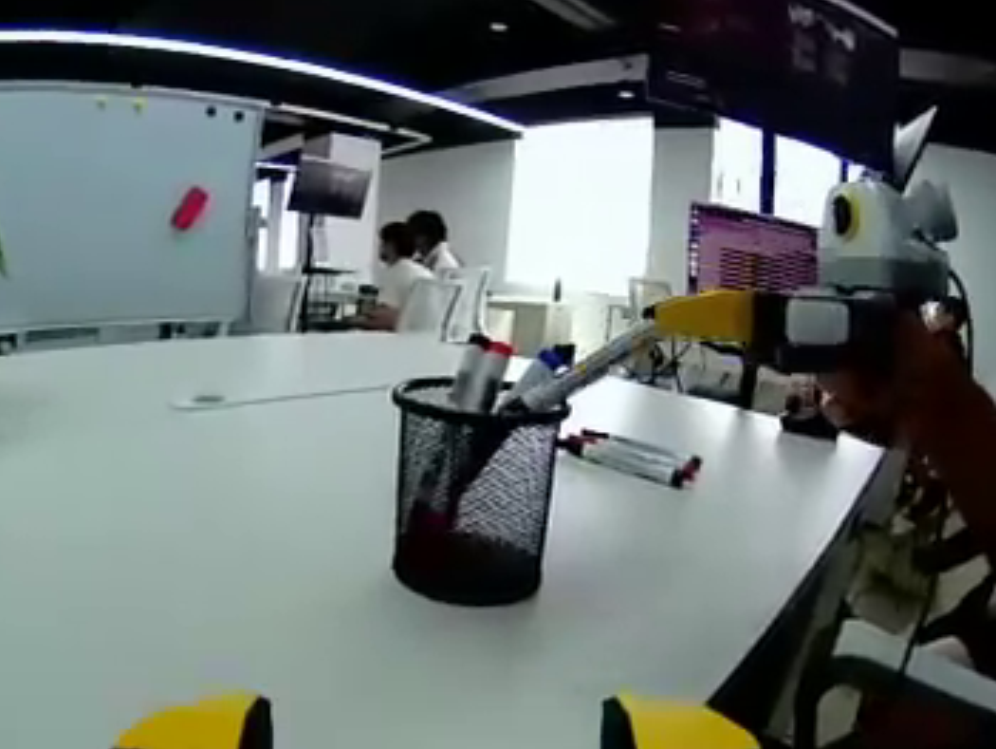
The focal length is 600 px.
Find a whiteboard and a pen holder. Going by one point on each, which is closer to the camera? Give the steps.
Whiteboard: at (86, 169), depth ~ 115.5 cm
Pen holder: at (473, 491), depth ~ 28.0 cm
Depths: 28.0 < 115.5
Closer to the camera: pen holder
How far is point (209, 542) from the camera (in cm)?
34.0
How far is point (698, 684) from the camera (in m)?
0.233
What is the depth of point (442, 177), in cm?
619.4
